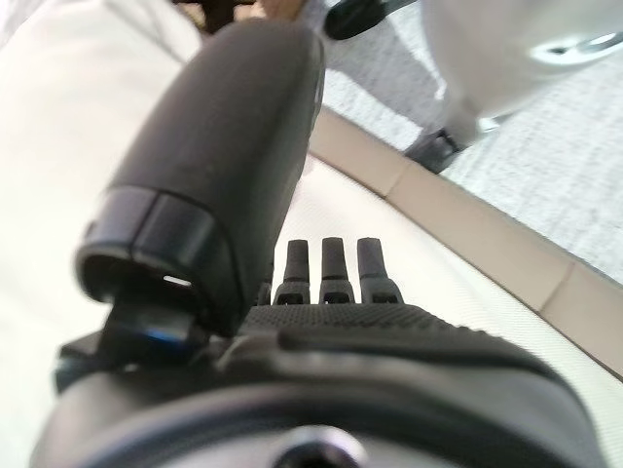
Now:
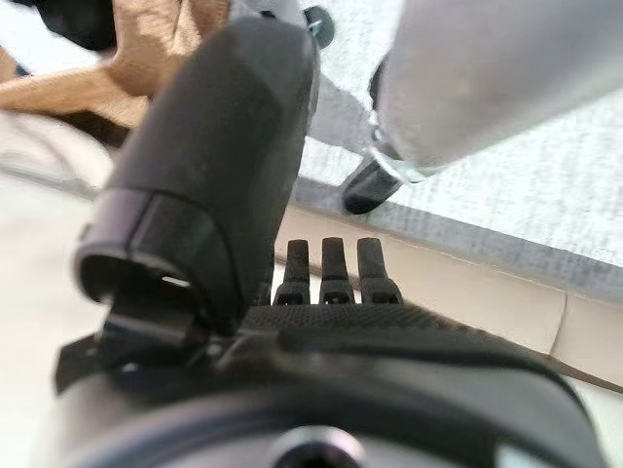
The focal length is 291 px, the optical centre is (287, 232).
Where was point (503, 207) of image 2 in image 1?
[537, 201]
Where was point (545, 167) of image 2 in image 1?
[590, 172]
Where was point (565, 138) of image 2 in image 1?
[617, 149]
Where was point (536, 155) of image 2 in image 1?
[585, 158]
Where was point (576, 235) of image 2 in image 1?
[599, 247]
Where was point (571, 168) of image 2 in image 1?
[615, 179]
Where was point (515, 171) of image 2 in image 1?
[559, 168]
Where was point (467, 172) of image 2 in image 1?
[513, 157]
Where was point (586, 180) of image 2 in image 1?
out of view
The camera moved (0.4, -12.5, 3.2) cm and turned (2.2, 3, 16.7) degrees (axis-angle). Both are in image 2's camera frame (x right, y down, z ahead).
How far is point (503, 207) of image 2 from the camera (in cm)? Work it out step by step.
Same point in image 1: (537, 201)
Lens distortion: small
Without the rotation = (537, 201) rotated by (-2.2, -3, -16.7) degrees = (493, 148)
Disparity in y = 148 - 207 = -59 px
Pixels from centre = 148 - 232 = -84 px
Depth = (focal length · move down - pixels from centre · move ahead) / disparity = (291 · (-12.5) - (-84) · 3.2) / (-59) = (-3637.5 - (-268.8)) / (-59) = -3368.7 / (-59) = 57.1 cm
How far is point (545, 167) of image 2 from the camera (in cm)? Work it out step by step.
Same point in image 1: (590, 172)
Lens distortion: small
Without the rotation = (590, 172) rotated by (-2.2, -3, -16.7) degrees = (531, 109)
Disparity in y = 109 - 167 = -58 px
Pixels from centre = 109 - 232 = -123 px
Depth = (focal length · move down - pixels from centre · move ahead) / disparity = (291 · (-12.5) - (-123) · 3.2) / (-58) = (-3637.5 - (-393.6)) / (-58) = -3243.9 / (-58) = 55.9 cm
